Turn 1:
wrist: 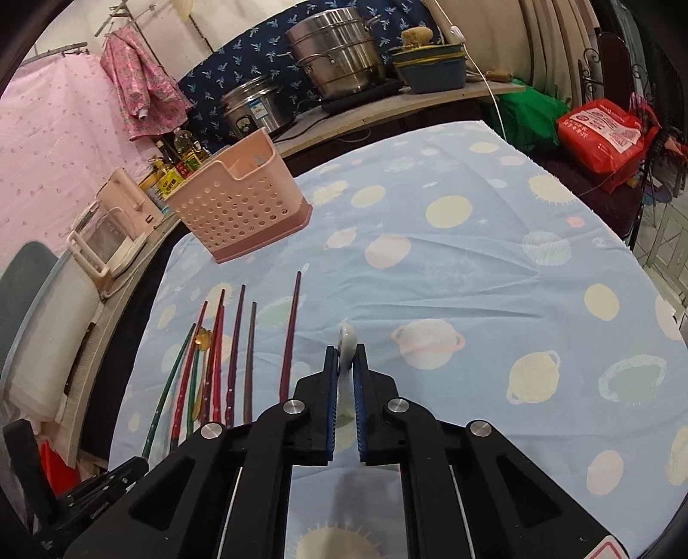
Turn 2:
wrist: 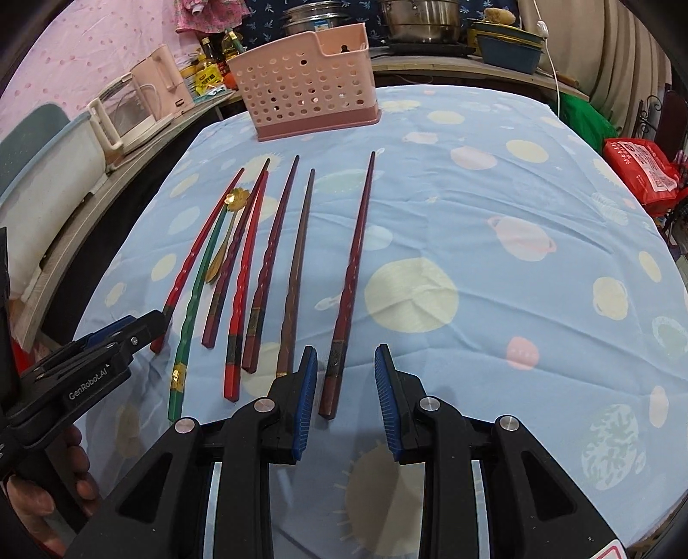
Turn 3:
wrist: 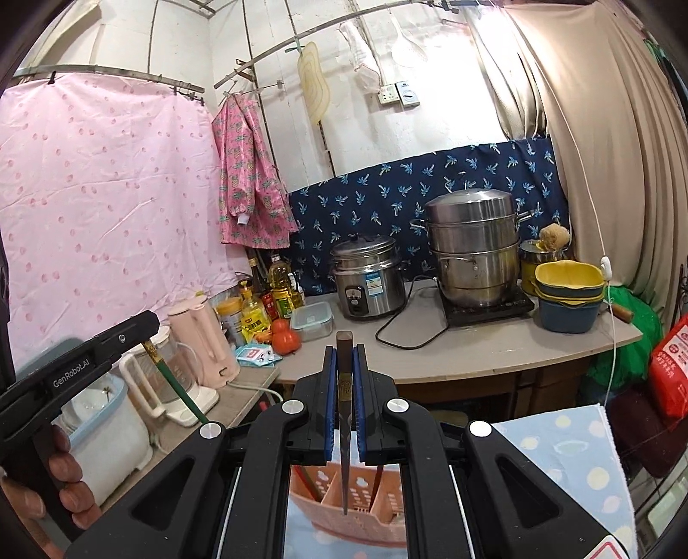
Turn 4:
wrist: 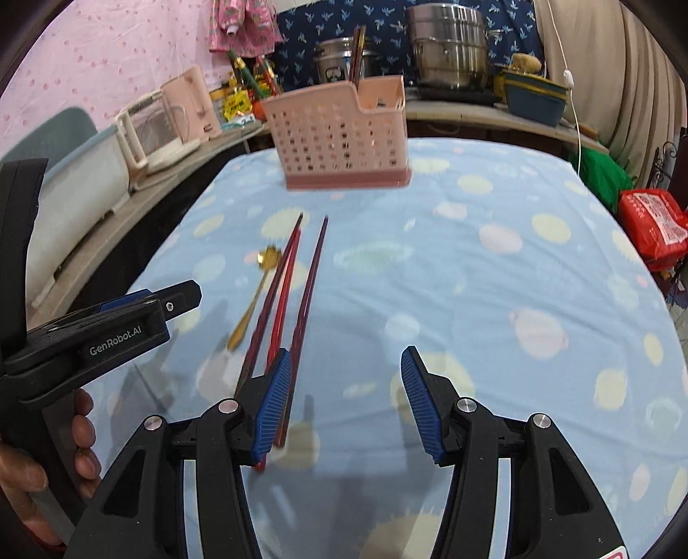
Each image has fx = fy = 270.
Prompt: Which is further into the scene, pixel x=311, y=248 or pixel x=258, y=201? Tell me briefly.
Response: Pixel x=258, y=201 lies farther out.

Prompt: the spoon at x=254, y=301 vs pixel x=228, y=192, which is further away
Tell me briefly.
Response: Probably pixel x=228, y=192.

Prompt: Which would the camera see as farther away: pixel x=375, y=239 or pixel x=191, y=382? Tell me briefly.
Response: Pixel x=375, y=239 is the more distant one.

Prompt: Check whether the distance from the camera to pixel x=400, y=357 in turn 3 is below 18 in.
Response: no

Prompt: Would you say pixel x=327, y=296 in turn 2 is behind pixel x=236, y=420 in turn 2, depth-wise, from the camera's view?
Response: yes

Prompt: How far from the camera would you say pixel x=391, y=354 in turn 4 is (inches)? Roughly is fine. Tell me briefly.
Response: It's roughly 7 in from the lens.

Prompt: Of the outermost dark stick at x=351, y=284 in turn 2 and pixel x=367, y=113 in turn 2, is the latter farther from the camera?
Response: yes

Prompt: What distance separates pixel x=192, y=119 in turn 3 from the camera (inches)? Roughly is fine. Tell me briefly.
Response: Close to 35 in.

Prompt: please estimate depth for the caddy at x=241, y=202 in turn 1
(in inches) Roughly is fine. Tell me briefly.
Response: Somewhere near 13 in.

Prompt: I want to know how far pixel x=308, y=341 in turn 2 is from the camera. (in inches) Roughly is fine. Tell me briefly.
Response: Close to 6 in.

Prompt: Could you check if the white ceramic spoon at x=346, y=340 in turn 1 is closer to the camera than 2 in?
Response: no

